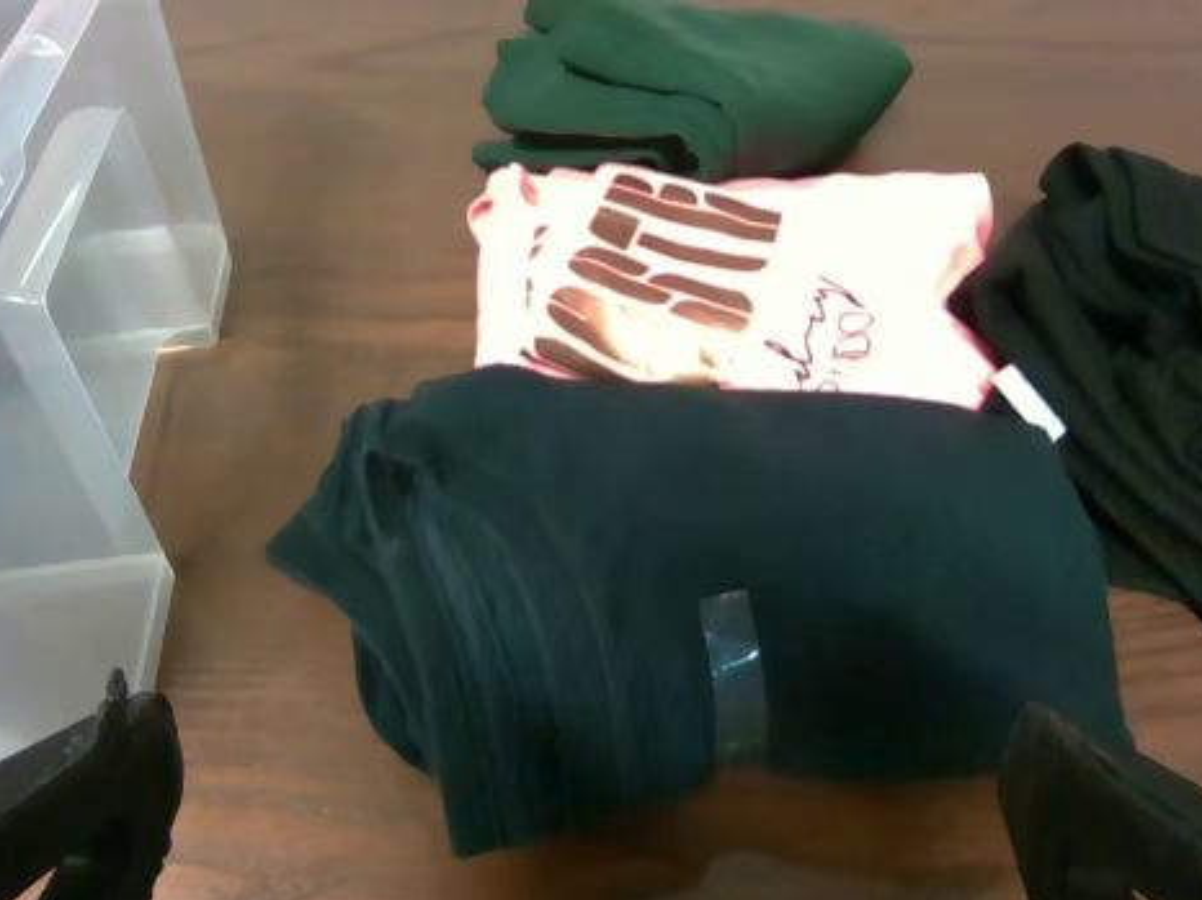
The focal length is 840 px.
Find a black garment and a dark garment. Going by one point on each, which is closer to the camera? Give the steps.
Black garment: pixel (1200, 310), depth ≈ 23.9 cm
Dark garment: pixel (524, 527), depth ≈ 21.3 cm
Compare the depths: 21.3 < 23.9
Answer: dark garment
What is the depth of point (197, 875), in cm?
20.0
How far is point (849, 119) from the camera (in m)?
0.357
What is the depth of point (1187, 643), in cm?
23.2
